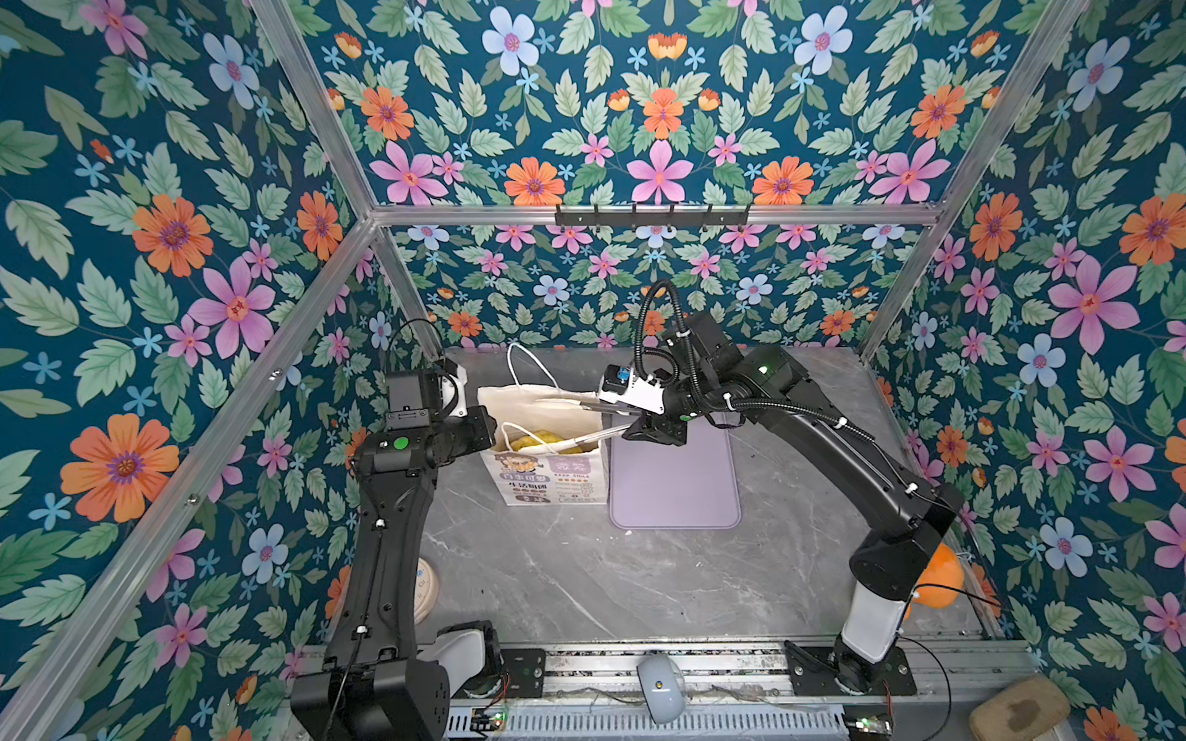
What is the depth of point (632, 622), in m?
0.819
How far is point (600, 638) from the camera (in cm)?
80.5
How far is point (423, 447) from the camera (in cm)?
51.2
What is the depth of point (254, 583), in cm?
69.8
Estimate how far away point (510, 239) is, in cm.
101.1
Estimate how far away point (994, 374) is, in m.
0.845
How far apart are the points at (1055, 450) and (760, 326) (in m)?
0.646
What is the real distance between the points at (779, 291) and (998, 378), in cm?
48.0
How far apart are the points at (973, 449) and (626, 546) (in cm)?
72.1
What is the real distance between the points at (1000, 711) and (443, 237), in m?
1.328
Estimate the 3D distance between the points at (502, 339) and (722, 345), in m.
0.842
